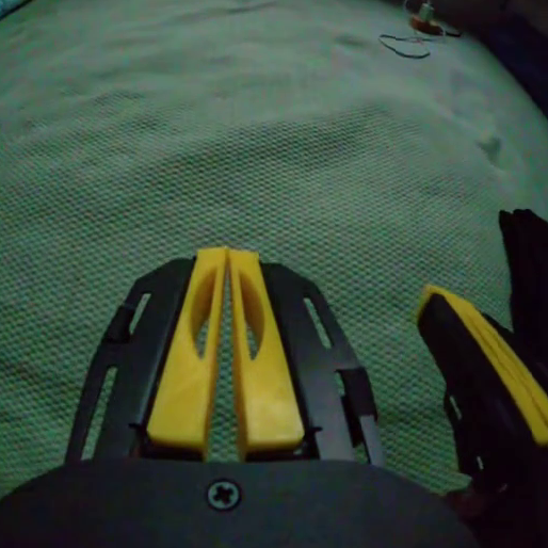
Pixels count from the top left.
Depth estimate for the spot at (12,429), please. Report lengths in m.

around 0.183 meters

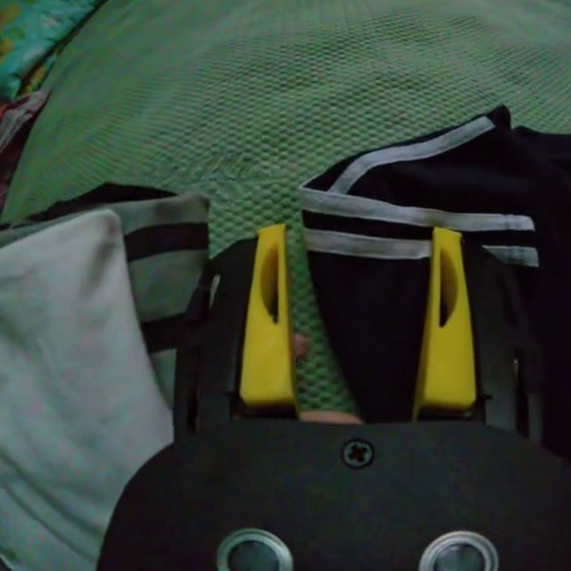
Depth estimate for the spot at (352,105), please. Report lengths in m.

around 0.198 meters

